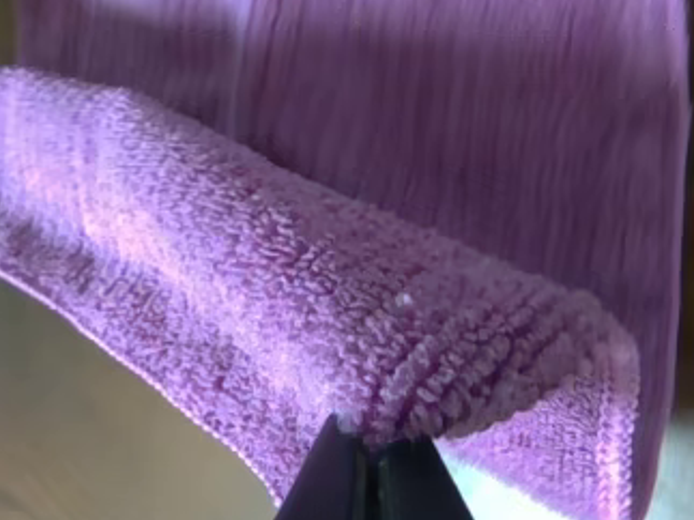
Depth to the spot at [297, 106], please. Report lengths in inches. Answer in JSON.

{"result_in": 8.2}

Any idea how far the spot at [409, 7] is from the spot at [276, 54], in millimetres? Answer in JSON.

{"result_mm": 50}

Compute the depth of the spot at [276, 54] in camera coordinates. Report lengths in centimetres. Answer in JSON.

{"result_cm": 21.3}

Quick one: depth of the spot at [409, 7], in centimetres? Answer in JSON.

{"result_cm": 18.1}

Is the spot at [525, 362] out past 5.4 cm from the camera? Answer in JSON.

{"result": true}

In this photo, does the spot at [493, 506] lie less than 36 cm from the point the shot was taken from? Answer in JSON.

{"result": true}

